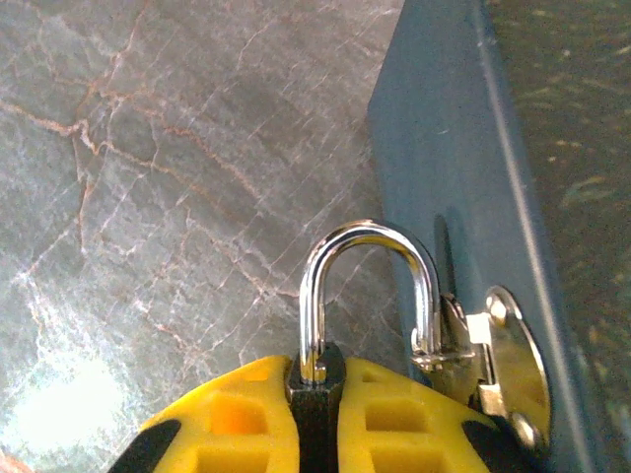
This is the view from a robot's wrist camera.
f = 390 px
How far are the surface at 284,349 and the surface at 60,137 from each other? (Unit: centimetres) Just the number.
10.6
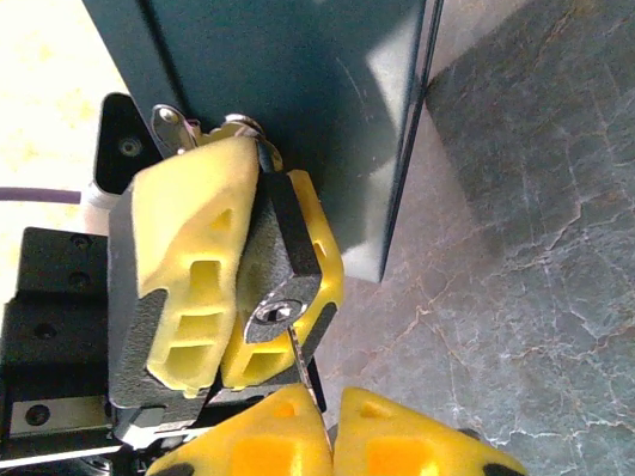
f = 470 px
How far are the surface at 153,317 and the surface at 568,172 from each other? (Unit: centimetres) Just the number.
13.2
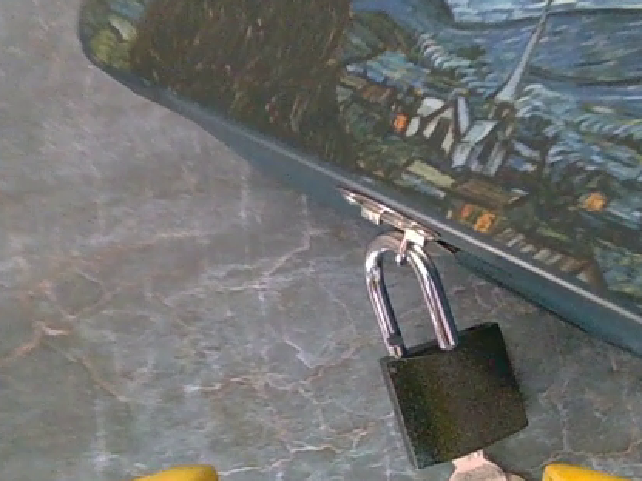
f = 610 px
How far are the surface at 94,105 and the surface at 343,54 from each other? (Unit: centimetres) Just the number.
15.4
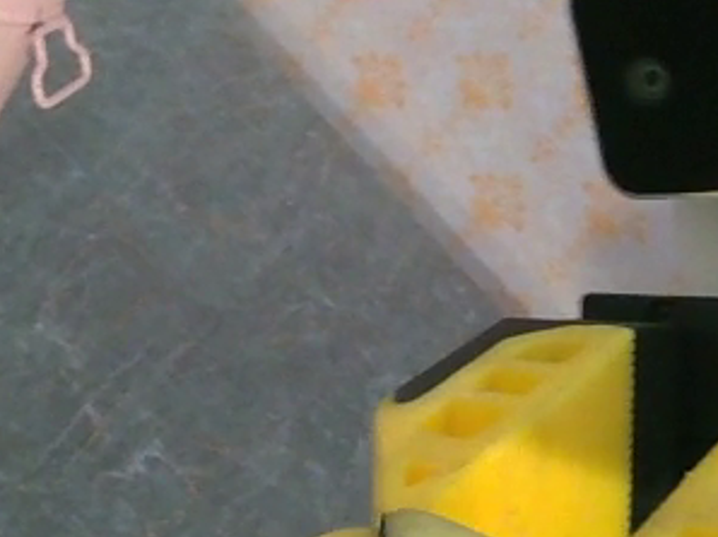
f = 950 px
How far are the surface at 201,210 and the surface at 550,482 from each other? (Unit: centimetres) Just the number.
44.4
